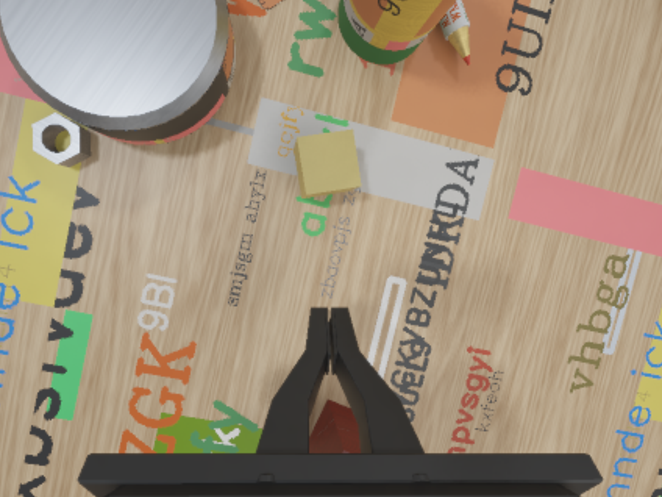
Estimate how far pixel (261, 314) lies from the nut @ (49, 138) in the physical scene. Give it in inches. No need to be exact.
5 inches.

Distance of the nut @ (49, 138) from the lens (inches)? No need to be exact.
6 inches.

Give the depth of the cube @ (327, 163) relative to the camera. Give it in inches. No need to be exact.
6 inches.

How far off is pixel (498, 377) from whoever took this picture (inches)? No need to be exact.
8 inches.

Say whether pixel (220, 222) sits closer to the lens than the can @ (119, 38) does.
No.

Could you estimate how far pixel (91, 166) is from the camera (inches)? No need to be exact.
6 inches.

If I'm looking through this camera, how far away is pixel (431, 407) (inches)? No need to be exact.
8 inches.

